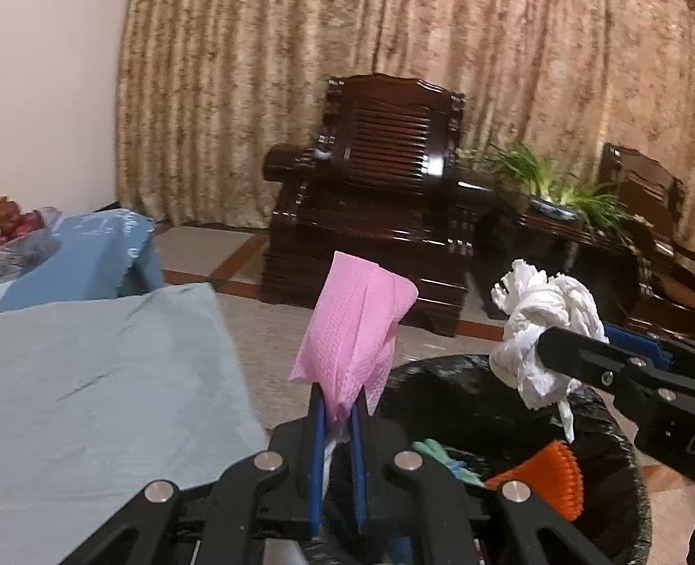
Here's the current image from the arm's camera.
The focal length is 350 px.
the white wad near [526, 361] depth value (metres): 0.14
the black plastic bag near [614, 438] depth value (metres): 0.26
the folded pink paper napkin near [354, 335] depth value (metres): 0.12
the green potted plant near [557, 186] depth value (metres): 1.38
